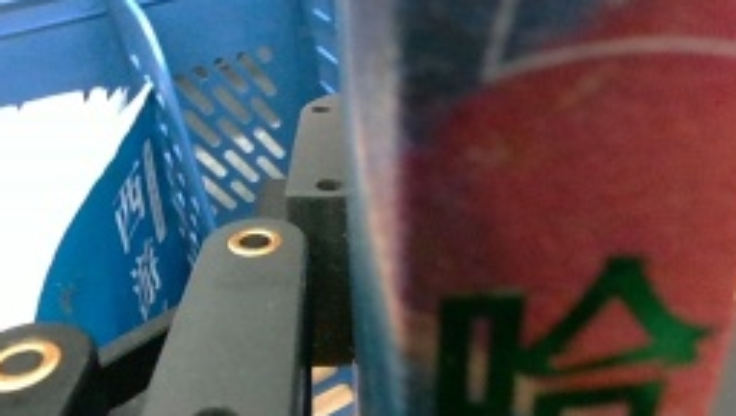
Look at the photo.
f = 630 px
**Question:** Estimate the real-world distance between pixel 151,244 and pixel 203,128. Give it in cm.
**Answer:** about 8.3 centimetres

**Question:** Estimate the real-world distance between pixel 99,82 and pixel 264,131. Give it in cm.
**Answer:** about 8.3 centimetres

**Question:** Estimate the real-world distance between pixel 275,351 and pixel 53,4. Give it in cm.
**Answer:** about 23.3 centimetres

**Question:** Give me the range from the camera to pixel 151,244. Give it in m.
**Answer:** about 0.236 metres

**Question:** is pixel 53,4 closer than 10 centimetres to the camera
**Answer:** no

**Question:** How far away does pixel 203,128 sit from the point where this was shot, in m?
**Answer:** about 0.301 metres

